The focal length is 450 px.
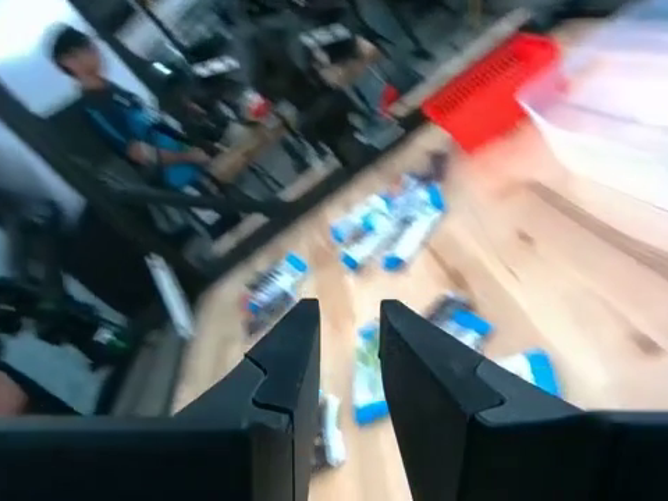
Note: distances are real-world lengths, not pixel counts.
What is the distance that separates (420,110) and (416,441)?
68.8 centimetres

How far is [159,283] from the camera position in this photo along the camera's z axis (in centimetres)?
73.6

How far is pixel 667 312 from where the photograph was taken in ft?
0.86

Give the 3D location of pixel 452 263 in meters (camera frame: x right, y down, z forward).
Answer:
(0.108, 0.012, 0.418)

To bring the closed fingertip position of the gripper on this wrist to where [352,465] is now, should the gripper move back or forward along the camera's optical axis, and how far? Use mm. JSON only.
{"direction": "forward", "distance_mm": 213}

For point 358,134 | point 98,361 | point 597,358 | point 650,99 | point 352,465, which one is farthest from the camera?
point 98,361

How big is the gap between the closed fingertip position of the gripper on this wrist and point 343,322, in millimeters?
353

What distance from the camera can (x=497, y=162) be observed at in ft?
1.63

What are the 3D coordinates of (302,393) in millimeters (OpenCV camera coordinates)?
(-5, 22, 71)

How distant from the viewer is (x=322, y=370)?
42.2 cm

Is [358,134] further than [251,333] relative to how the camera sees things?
Yes

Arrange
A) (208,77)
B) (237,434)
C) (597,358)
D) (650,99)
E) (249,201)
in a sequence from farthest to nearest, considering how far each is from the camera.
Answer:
(249,201)
(208,77)
(650,99)
(597,358)
(237,434)

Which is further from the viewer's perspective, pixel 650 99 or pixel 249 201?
pixel 249 201

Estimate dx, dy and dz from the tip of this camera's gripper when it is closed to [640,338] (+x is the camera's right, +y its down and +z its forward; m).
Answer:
(0.168, 0.032, 0.152)

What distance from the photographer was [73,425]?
36mm

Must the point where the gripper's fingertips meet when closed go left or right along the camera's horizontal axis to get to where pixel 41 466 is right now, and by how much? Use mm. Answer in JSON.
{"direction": "left", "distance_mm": 29}

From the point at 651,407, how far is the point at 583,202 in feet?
0.61

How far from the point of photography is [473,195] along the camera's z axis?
0.48 metres

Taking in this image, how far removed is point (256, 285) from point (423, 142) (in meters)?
0.32

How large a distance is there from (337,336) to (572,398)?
0.23m

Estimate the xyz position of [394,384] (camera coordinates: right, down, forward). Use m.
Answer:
(0.012, 0.027, 0.090)

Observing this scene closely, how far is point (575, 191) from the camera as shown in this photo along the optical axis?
15.17 inches

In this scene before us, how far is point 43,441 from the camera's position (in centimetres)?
3.4

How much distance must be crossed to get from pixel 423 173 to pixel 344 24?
207 mm

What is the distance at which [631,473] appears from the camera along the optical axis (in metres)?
0.04

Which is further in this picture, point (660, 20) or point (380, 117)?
point (380, 117)

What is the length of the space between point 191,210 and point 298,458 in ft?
2.45
